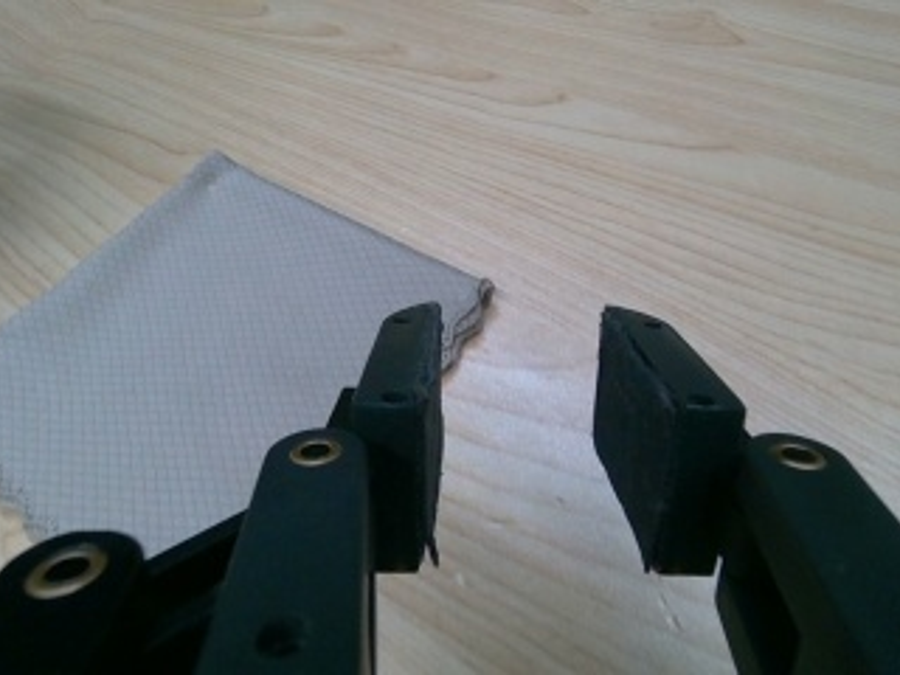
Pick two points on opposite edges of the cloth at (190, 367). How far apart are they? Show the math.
Physical size: about 12.9 cm
Endpoints: (15, 504), (368, 230)
Apparent size = sqrt((368 - 15)^2 + (504 - 230)^2) = 447 px
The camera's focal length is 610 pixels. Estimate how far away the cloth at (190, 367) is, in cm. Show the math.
Distance from the camera = focal length * physical size / apparent size = 610 * 12.9 / 447 = 17.6 cm
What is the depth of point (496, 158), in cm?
22.1
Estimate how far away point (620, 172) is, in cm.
20.9
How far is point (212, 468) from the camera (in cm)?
16.4
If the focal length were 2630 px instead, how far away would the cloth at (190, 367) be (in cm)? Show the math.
Distance from the camera = focal length * physical size / apparent size = 2630 * 12.9 / 447 = 75.9 cm
